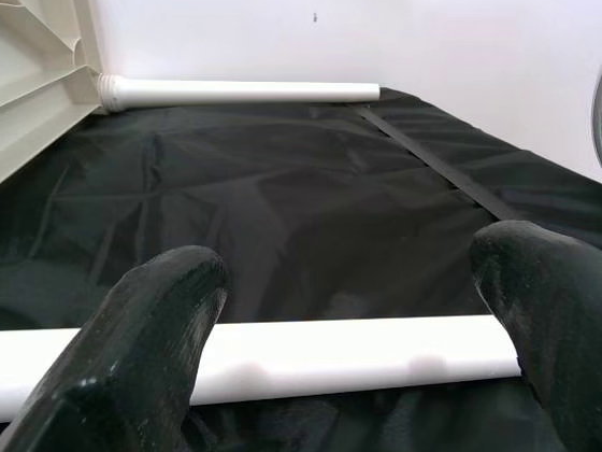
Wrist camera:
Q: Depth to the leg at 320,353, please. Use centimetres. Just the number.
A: 14.6
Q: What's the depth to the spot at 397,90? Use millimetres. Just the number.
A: 617
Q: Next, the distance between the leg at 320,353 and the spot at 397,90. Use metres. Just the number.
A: 0.544
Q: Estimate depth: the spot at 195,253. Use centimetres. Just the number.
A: 9.0
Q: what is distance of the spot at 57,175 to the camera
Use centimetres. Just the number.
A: 32.1
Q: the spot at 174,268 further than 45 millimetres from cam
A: yes
